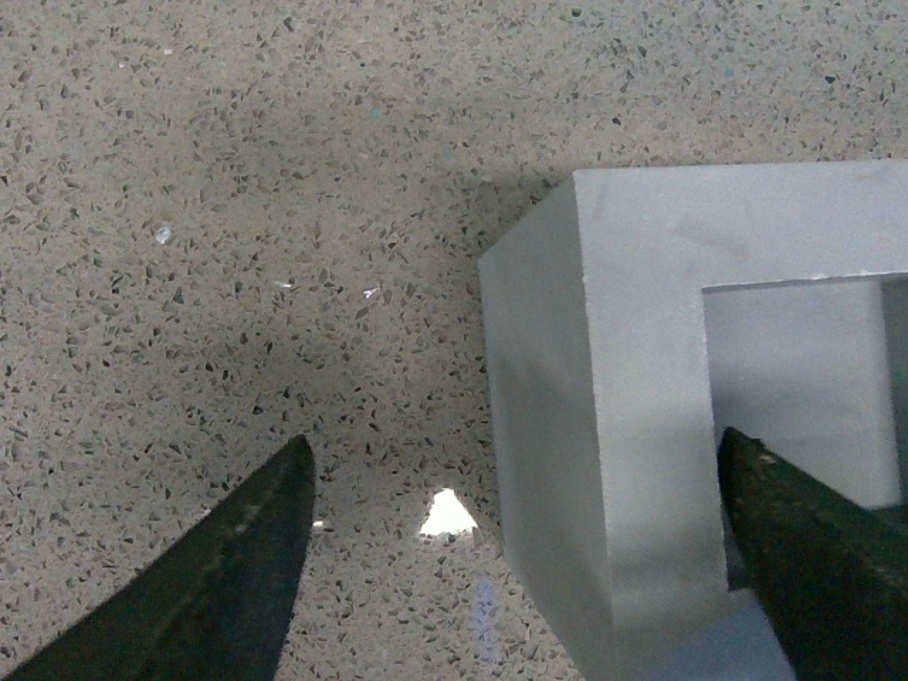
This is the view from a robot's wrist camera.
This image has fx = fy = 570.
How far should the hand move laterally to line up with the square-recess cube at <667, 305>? It's 2.4 centimeters right.
